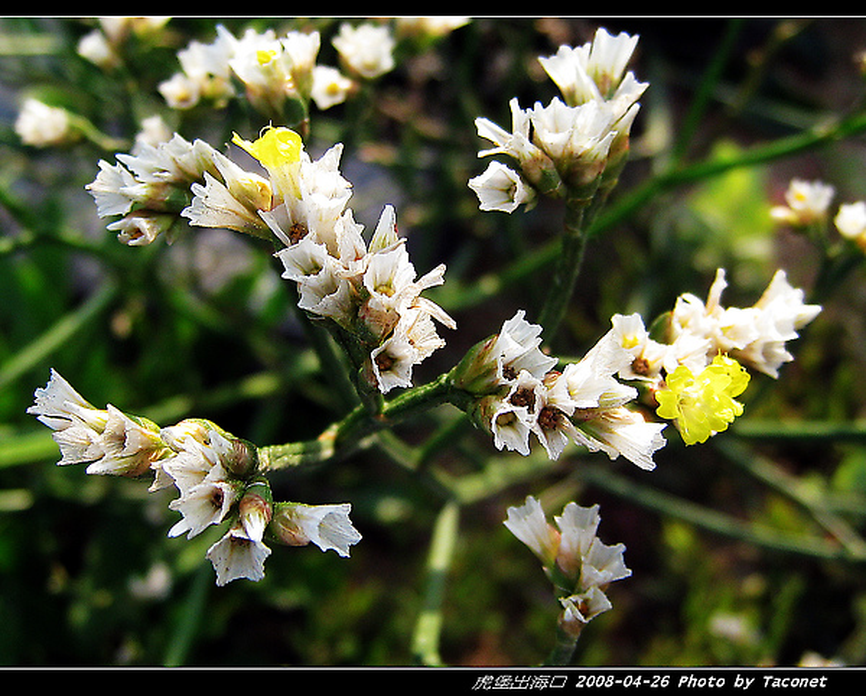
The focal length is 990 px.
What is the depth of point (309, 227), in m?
0.064
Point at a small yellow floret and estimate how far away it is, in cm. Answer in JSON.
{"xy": [703, 397], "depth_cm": 6.5}
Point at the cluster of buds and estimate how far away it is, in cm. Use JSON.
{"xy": [195, 477], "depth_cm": 6.3}
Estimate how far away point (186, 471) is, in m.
0.063
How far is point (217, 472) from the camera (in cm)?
6.3
